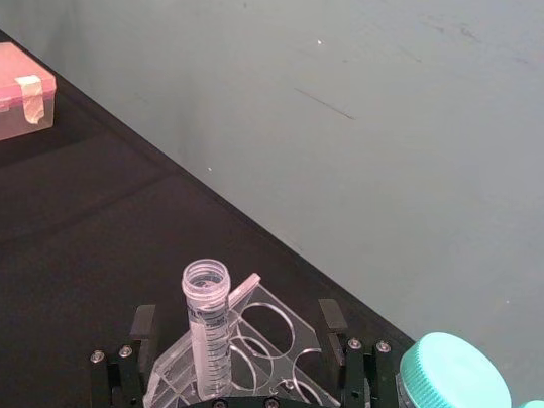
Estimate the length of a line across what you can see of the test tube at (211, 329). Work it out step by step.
Actual span ≈ 1.5 cm
Opposite edges: (190, 330), (228, 329)
Apparent span = √((228 − 190)² + (330 − 329)²) = 38 px
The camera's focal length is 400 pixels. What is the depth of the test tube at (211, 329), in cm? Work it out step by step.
Depth = focal length × actual span ÷ apparent span = 400 × 1.5 ÷ 38 = 15.8 cm
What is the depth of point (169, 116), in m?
0.91
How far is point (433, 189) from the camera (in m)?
0.60
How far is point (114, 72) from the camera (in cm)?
96.4
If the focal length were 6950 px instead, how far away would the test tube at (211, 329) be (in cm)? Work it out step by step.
Depth = focal length × actual span ÷ apparent span = 6950 × 1.5 ÷ 38 = 274.3 cm
